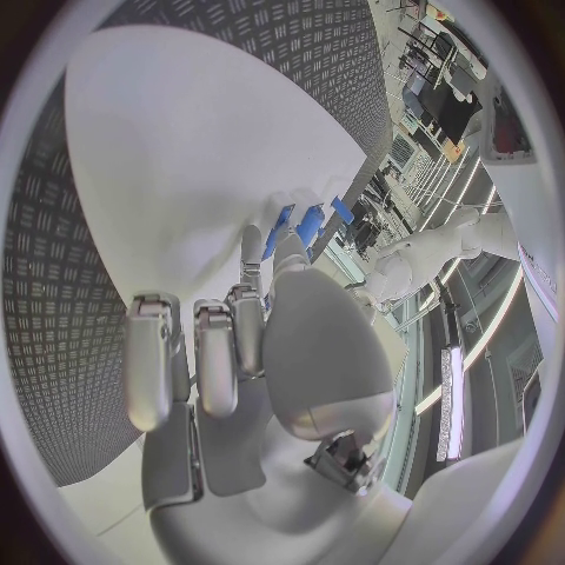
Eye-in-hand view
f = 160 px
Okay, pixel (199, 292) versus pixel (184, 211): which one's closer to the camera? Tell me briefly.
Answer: From the camera's viewpoint, the closer of pixel (199, 292) and pixel (184, 211) is pixel (184, 211).
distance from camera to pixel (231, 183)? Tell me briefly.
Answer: In this image, the depth of pixel (231, 183) is roughly 8.0 centimeters.
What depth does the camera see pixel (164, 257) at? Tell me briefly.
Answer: Pixel (164, 257) sits 7.4 centimeters from the camera.
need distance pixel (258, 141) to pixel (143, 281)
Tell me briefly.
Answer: Pixel (143, 281) lies at a distance from pixel (258, 141) of about 8.9 centimeters.
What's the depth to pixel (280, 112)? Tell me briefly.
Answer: Looking through the camera, pixel (280, 112) is about 6.9 centimeters away.
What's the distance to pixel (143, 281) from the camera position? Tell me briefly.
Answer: Relative to the camera, pixel (143, 281) sits at a depth of 7.0 centimeters.
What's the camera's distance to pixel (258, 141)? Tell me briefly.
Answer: Pixel (258, 141) lies at roughly 7.4 centimeters from the camera.
